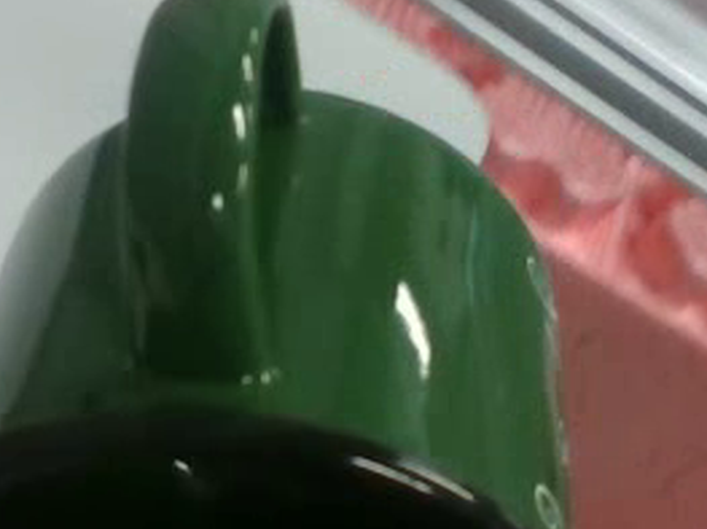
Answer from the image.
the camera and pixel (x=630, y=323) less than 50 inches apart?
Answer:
Yep.
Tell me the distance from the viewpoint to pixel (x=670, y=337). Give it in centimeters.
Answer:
107 centimeters.
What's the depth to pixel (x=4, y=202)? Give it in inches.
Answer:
22 inches.
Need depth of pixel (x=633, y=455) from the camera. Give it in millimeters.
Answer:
1169 millimeters.
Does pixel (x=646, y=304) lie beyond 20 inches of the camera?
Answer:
Yep.
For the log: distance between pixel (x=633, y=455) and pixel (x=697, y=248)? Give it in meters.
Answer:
0.19 meters.
